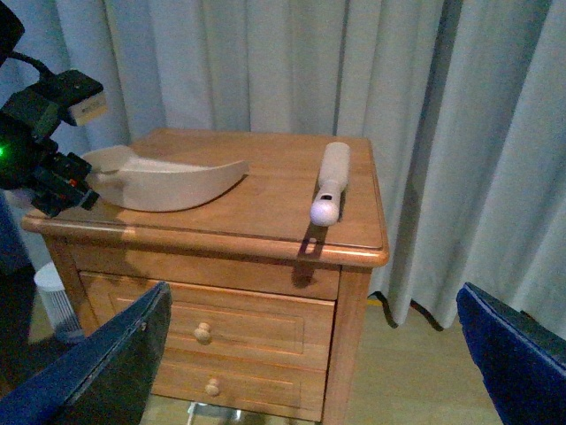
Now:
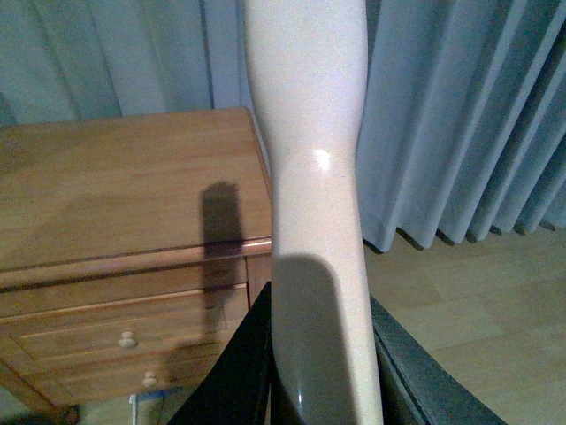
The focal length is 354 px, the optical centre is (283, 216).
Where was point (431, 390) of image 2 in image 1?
on the gripper
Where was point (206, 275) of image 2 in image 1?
[292, 279]
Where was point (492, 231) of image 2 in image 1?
out of view
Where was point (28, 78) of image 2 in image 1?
[185, 90]
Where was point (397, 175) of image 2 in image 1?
[531, 242]
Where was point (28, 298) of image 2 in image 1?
[131, 260]
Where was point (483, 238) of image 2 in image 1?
out of view
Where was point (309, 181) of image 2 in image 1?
moved
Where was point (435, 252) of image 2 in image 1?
out of view
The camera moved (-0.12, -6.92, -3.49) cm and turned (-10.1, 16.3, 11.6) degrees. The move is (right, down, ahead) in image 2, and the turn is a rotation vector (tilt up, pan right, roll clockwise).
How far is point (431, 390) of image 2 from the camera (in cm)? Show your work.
In image 1: it moves with the camera, so can't triangulate
Estimated depth ~ 6.2 cm
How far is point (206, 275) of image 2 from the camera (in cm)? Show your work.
In image 1: (292, 279)
Lens distortion: small
Without the rotation = (292, 279) rotated by (10.1, -16.3, -11.6) degrees = (197, 224)
Shift in y = 224 - 275 = -51 px
Pixels from centre = 224 - 216 = 8 px
Depth = (focal length * move down - pixels from centre * move ahead) / shift = (354 * (-6.92) - 8 * (-3.49)) / (-51) = (-2449.68 - (-27.92)) / (-51) = -2421.76 / (-51) = 47.5 cm
